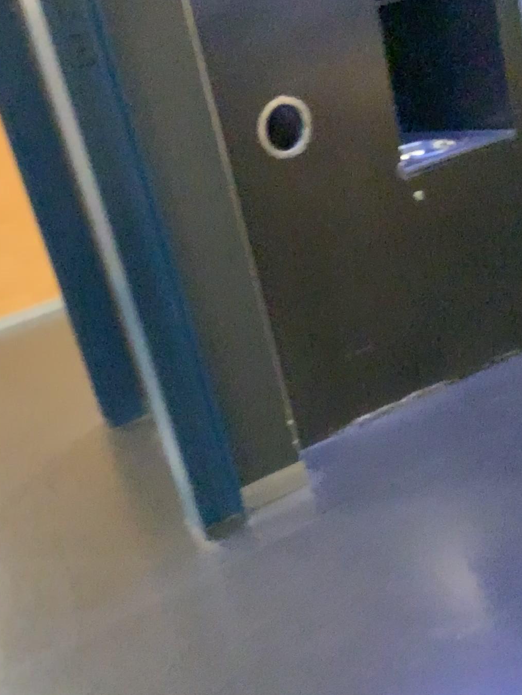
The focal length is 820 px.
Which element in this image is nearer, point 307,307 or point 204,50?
point 204,50

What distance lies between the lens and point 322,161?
9.04ft

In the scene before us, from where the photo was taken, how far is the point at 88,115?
2167 millimetres

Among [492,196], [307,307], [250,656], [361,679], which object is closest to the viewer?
[361,679]

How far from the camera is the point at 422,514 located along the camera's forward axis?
2.42 m

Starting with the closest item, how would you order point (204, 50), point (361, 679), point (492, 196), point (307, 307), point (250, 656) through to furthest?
point (361, 679) < point (250, 656) < point (204, 50) < point (307, 307) < point (492, 196)

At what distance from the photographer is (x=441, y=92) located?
130 inches

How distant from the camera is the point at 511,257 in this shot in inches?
126

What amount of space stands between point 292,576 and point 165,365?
70 cm

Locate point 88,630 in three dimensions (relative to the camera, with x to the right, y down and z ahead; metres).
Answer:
(-0.48, 0.79, 2.28)

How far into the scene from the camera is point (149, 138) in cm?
227

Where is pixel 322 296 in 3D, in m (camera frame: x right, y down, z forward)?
(0.21, -0.18, 2.87)

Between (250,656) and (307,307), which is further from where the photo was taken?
(307,307)

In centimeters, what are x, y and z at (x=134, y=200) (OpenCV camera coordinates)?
(-35, -41, 228)

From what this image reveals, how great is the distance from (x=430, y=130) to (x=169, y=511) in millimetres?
1785

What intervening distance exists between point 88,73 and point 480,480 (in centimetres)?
162

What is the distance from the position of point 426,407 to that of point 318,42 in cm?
132

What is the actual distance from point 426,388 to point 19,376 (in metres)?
2.39

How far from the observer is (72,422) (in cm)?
372

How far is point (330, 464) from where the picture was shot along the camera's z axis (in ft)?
9.17

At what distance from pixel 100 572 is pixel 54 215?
1471 millimetres

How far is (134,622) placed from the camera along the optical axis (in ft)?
7.44
